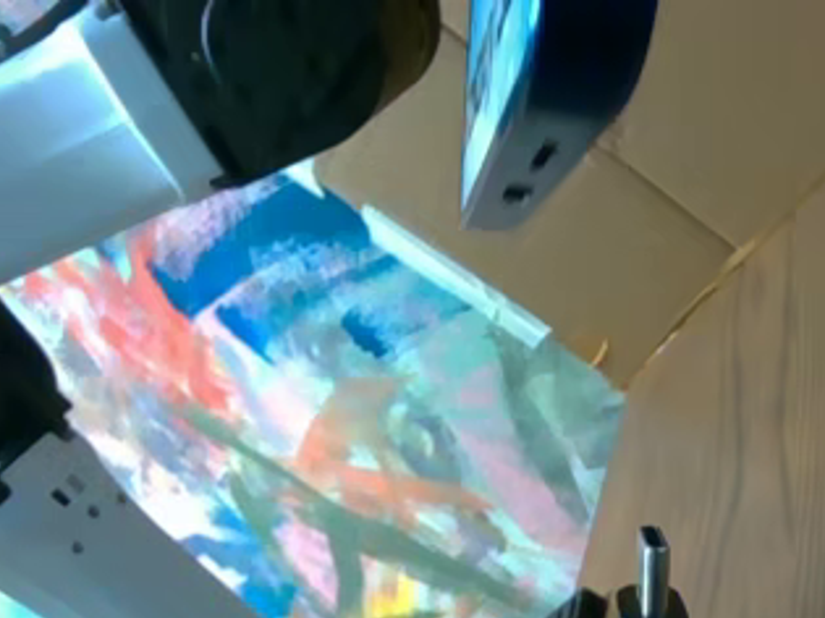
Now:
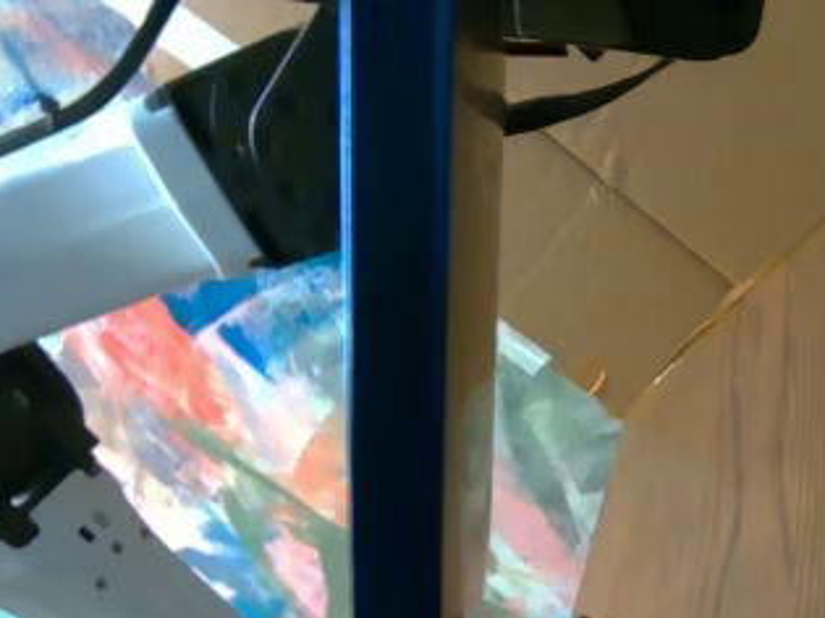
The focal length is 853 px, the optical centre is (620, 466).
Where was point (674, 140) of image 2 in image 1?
[669, 99]
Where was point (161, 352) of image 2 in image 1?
[159, 336]
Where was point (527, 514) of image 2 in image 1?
[534, 491]
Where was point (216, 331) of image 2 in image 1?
[213, 313]
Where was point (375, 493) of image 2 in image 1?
moved
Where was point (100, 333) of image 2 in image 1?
[99, 319]
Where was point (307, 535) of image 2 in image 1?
[314, 518]
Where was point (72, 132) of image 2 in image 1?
moved
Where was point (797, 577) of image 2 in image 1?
[798, 538]
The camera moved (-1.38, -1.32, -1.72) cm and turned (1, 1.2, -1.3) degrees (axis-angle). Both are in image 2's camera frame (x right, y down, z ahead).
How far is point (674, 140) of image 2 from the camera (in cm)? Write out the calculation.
Same point in image 1: (669, 99)
Lens distortion: small
With the camera's turn undone = (669, 99) rotated by (-1, -1.2, 1.3) degrees = (659, 118)
Disparity in y = 118 - 140 = -22 px
Pixels from centre = 118 - 466 = -348 px
Depth = (focal length · move down - pixels from centre · move ahead) / disparity = (853 · (-1.32) - (-348) · (-1.72)) / (-22) = (-1125.96 - 598.56) / (-22) = -1724.52 / (-22) = 78.4 cm
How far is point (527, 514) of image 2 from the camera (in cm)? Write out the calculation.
Same point in image 1: (534, 491)
Lens distortion: small
With the camera's turn undone = (534, 491) rotated by (-1, -1.2, 1.3) degrees = (515, 504)
Disparity in x = 515 - 527 = -12 px
Pixels from centre = 515 - 620 = -105 px
Depth = (focal length · move right - pixels from centre · move ahead) / disparity = (853 · (-1.38) - (-105) · (-1.72)) / (-12) = (-1177.14 - 180.6) / (-12) = -1357.74 / (-12) = 113.1 cm
